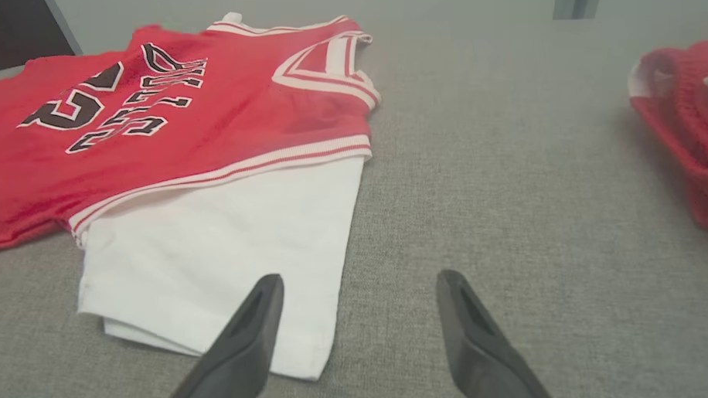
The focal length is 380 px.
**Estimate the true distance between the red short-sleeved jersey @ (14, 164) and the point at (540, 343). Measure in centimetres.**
33.6 cm

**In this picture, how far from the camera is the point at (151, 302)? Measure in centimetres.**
16.0 cm

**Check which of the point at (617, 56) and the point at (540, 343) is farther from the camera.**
The point at (617, 56)

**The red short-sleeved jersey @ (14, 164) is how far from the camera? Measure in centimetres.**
25.9 cm

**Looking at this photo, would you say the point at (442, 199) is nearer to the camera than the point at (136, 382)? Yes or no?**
No

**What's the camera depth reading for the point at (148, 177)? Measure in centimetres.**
22.1 cm

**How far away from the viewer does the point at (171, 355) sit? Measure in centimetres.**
15.2 cm

